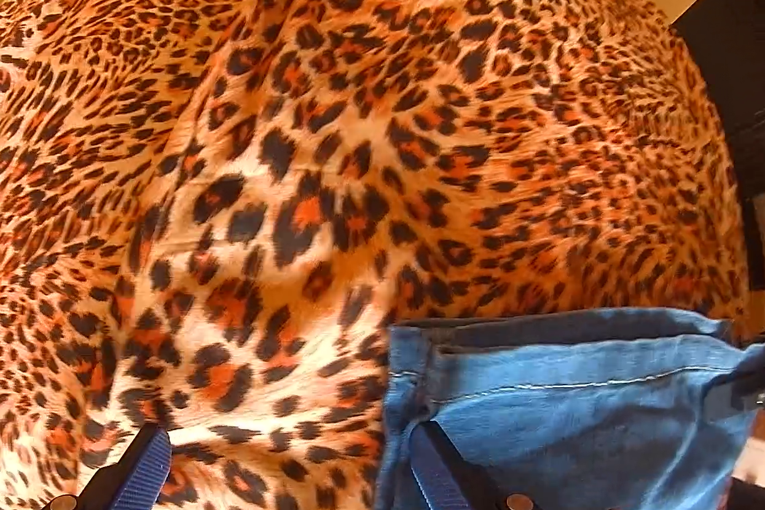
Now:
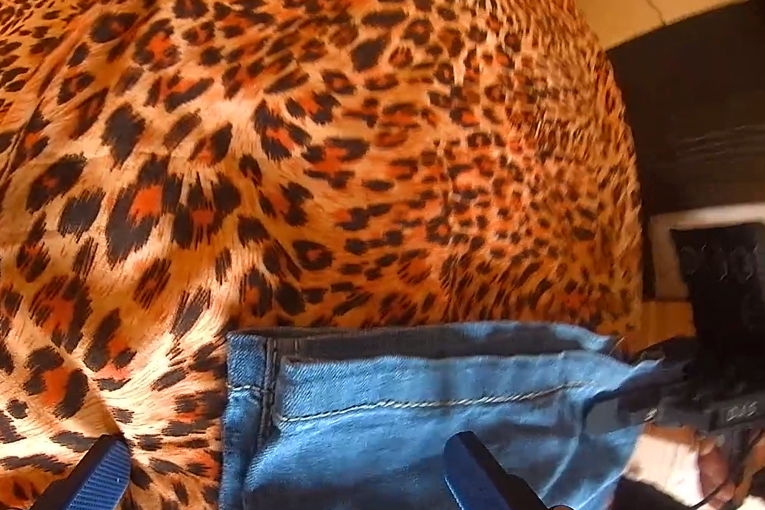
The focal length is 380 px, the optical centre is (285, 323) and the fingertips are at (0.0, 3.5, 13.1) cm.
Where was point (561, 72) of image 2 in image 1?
[641, 57]
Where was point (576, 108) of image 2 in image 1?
[662, 90]
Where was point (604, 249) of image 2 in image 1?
[709, 231]
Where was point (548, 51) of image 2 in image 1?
[625, 37]
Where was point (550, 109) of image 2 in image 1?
[639, 95]
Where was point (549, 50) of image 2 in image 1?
[626, 36]
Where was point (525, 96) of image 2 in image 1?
[615, 86]
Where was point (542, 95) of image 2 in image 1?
[630, 83]
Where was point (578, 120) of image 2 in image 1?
[666, 102]
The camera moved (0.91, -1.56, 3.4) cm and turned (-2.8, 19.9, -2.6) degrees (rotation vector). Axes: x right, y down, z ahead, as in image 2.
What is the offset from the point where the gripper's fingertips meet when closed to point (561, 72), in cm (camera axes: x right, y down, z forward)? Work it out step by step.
Match in image 1: (641, 57)
Lens distortion: too large to triangulate
Depth ≈ 14.9 cm
Right of the camera ≈ 17.3 cm
Down from the camera ≈ -15.7 cm
Offset = (right, down, depth) − fingertips = (17.3, -15.7, 14.9) − (0.0, 3.5, 13.1) = (17.3, -19.2, 1.8) cm
Would the fingertips close on that exact spot? no
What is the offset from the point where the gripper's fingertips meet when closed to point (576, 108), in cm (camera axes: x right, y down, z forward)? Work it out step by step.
Match in image 1: (662, 90)
Lens distortion: too large to triangulate
Depth ≈ 15.2 cm
Right of the camera ≈ 18.0 cm
Down from the camera ≈ -13.3 cm
Offset = (right, down, depth) − fingertips = (18.0, -13.3, 15.2) − (0.0, 3.5, 13.1) = (18.0, -16.8, 2.1) cm
Would the fingertips close on that exact spot? no
